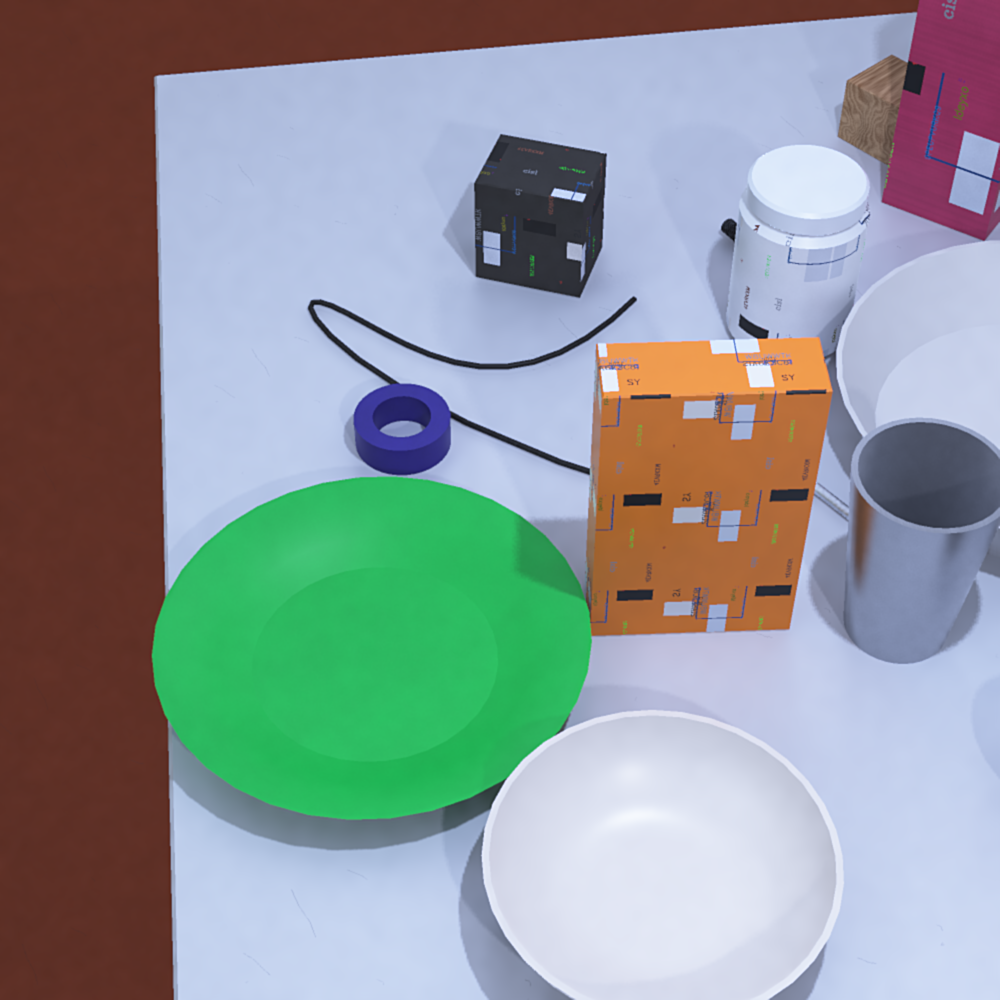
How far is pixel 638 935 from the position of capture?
2.525 feet

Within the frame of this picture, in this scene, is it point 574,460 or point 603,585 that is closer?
point 603,585

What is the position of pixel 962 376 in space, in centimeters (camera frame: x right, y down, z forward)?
(26.3, -7.0, 101.2)

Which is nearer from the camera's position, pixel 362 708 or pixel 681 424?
pixel 681 424

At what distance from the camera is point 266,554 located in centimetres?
90.8

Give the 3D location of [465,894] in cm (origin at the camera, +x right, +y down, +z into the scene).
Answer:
(-1.5, 17.5, 78.8)

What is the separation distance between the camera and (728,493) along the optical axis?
816 mm

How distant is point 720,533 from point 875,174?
0.411 m

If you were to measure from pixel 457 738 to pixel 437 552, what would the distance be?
0.377 feet

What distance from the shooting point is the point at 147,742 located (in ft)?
5.538

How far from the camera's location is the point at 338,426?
3.254ft

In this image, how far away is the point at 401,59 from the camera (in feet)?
4.077

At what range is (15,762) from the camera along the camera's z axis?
167.3cm

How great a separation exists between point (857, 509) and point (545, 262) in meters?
0.310

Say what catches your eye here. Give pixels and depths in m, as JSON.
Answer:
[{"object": "box", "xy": [539, 215], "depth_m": 1.030}]

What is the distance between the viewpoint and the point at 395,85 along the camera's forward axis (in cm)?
122.1

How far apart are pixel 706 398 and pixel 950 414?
0.893 feet

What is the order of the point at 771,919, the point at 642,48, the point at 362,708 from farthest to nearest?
the point at 642,48
the point at 362,708
the point at 771,919
